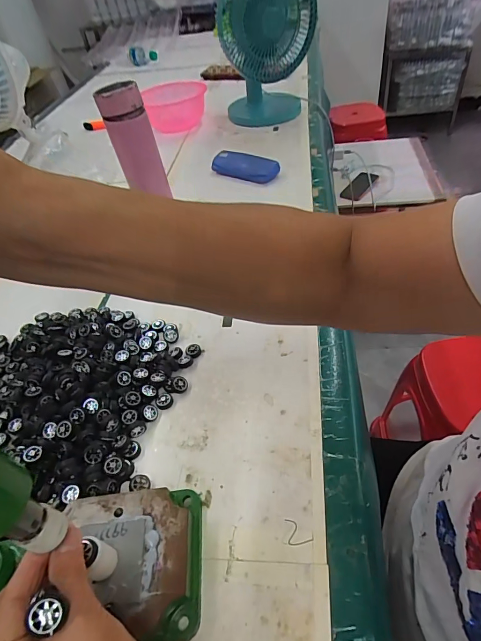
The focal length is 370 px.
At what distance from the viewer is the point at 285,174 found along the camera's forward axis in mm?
802

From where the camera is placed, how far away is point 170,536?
305 millimetres

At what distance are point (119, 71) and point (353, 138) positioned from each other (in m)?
1.030

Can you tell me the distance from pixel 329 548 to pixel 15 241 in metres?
0.321

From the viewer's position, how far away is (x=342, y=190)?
4.346 ft

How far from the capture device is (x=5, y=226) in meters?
0.167

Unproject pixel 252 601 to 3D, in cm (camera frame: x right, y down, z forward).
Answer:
(1.0, 23.1, 28.8)

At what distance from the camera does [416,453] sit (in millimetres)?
515

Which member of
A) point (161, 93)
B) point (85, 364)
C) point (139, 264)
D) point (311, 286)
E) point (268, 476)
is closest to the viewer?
point (139, 264)

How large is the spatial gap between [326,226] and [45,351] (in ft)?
1.327

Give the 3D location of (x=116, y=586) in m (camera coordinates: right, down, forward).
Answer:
(-0.095, 0.205, 0.277)

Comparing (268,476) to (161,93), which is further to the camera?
(161,93)

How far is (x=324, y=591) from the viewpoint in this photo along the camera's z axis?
28.5 centimetres

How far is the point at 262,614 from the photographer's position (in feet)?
0.920

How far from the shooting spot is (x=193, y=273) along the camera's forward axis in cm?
22.0

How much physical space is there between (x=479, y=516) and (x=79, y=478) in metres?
0.342

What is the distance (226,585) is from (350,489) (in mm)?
139

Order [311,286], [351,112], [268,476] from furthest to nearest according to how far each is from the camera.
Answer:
[351,112], [268,476], [311,286]

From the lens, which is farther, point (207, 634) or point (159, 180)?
point (159, 180)

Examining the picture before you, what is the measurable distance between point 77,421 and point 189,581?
0.656 ft

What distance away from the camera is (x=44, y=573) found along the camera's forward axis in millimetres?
228

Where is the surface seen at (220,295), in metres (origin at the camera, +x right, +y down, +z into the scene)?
(-0.012, -0.015, 0.236)

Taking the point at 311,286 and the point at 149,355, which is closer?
the point at 311,286
